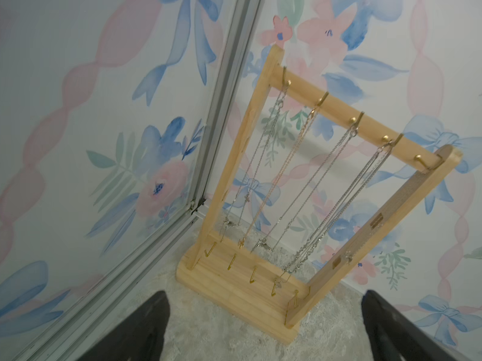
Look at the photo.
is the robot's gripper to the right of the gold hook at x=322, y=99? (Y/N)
N
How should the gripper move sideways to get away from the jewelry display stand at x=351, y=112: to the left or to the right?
left
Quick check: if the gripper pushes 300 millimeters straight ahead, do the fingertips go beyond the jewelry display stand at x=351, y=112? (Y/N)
Y
